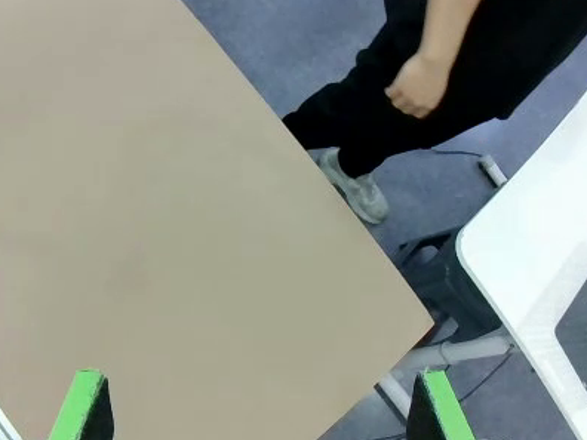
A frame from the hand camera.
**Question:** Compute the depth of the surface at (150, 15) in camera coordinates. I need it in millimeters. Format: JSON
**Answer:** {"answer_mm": 858}

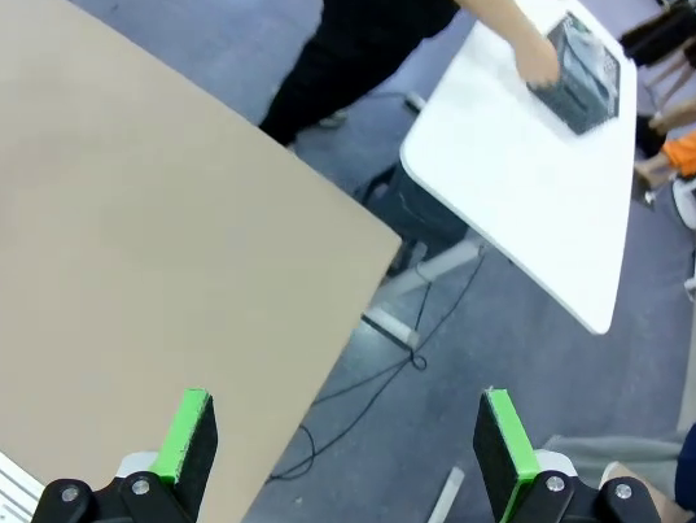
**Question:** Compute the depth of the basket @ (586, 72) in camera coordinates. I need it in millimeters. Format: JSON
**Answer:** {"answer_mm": 1007}

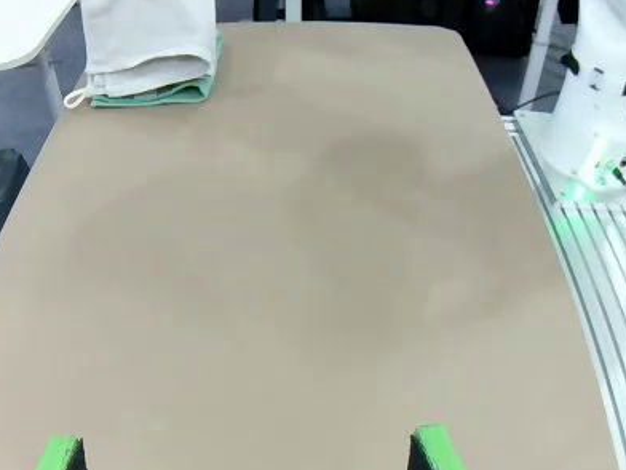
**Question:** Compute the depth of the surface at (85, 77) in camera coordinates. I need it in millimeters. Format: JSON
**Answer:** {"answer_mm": 801}

